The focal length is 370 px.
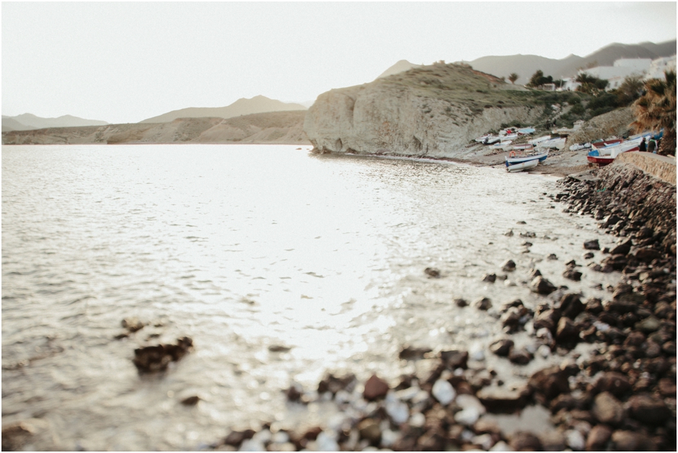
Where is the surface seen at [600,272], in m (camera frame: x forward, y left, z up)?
(8.03, -5.73, -1.00)

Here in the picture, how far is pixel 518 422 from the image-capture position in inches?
157

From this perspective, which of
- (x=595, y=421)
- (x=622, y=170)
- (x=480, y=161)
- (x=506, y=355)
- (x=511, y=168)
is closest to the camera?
(x=595, y=421)

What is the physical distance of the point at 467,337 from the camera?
5.69 m

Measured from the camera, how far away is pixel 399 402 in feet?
14.1

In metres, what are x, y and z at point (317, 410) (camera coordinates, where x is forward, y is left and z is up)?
(4.30, 0.26, -2.17)

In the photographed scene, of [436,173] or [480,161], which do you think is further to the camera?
[480,161]

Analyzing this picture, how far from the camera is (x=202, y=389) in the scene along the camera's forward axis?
15.6 ft

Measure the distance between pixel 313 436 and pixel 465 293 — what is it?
454cm

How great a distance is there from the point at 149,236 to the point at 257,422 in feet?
32.5

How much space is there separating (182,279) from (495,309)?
22.0 feet

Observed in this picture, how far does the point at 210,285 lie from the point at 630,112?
48.6 meters

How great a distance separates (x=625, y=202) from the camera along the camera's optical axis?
14133 mm

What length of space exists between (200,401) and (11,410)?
232cm

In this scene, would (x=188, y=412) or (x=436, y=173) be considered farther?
(x=436, y=173)

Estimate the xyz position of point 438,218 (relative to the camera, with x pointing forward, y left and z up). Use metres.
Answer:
(14.17, -3.84, 0.29)

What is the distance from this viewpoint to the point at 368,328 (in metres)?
6.20

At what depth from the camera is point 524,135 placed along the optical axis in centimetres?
4619

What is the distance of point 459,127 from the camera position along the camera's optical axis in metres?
50.5

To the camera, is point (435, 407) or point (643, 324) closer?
point (435, 407)

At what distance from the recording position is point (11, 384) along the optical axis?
16.4 ft

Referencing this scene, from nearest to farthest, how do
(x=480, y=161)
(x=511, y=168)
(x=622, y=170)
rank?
1. (x=622, y=170)
2. (x=511, y=168)
3. (x=480, y=161)

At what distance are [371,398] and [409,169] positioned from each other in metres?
33.2
